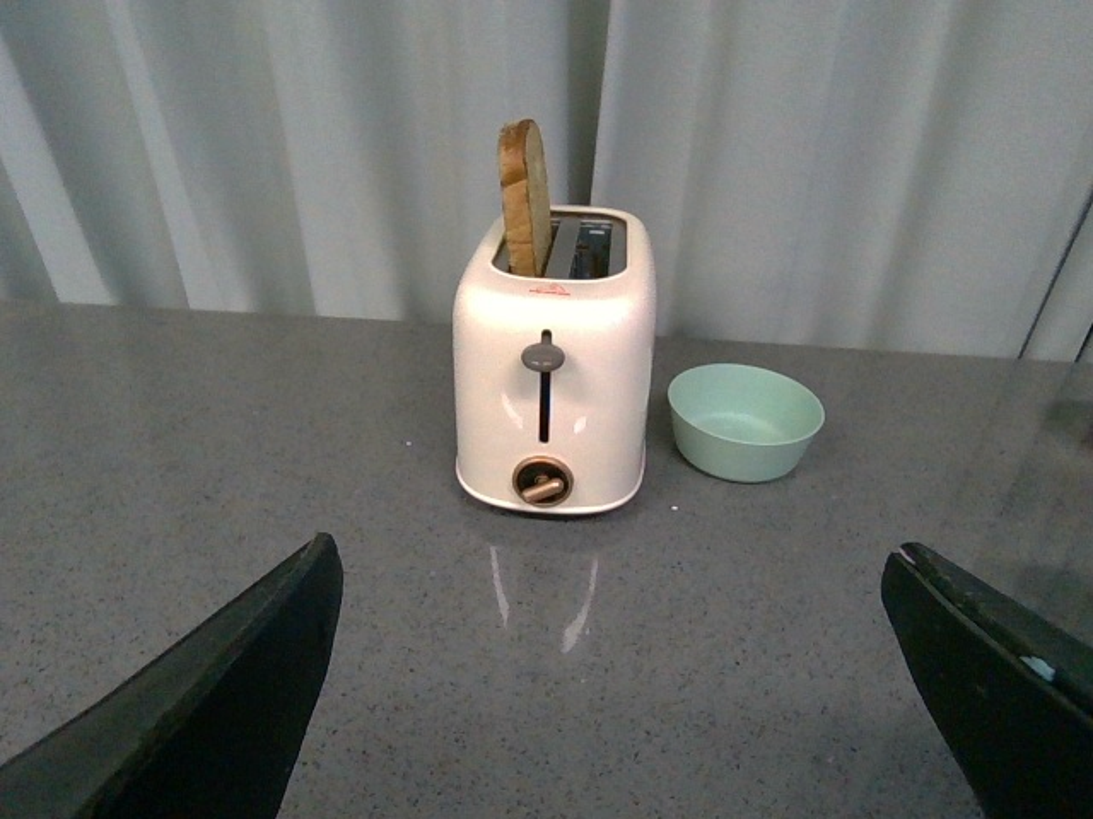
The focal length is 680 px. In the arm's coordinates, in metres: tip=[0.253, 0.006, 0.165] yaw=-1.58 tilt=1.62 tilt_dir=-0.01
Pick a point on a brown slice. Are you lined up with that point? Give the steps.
Brown slice: pixel (525, 197)
Going straight down, the gripper lands: below the image
Error right in the image: about -0.020 m
Error up in the image: about 0.368 m
Image right, in the arm's axes = (cos(yaw), sin(yaw)) = (cos(-1.58), sin(-1.58)) = (-0.009, -1.000)
Image up, in the arm's axes = (-sin(yaw), cos(yaw)) = (1.000, -0.009)
Move = error right * image right + error up * image up = -0.020 * (-0.009, -1.000) + 0.368 * (1.000, -0.009) = (0.368, 0.017) m
New position = tip + move = (0.253, 0.006) + (0.368, 0.017) = (0.621, 0.023) m
Distance to move = sqrt(0.368^2 + 0.017^2) = 0.368 m
Lined up (within 0.02 m)? 0.368 >= 0.02, so no
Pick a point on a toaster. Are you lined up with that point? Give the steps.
Toaster: pixel (552, 350)
Going straight down, the gripper lands: below the image
Error right in the image: about -0.003 m
Error up in the image: about 0.273 m
Image right, in the arm's axes = (cos(yaw), sin(yaw)) = (cos(-1.58), sin(-1.58)) = (-0.009, -1.000)
Image up, in the arm's axes = (-sin(yaw), cos(yaw)) = (1.000, -0.009)
Move = error right * image right + error up * image up = -0.003 * (-0.009, -1.000) + 0.273 * (1.000, -0.009) = (0.273, 0.001) m
New position = tip + move = (0.253, 0.006) + (0.273, 0.001) = (0.526, 0.007) m
Distance to move = sqrt(0.273^2 + 0.001^2) = 0.273 m
Lined up (within 0.02 m)? 0.273 >= 0.02, so no
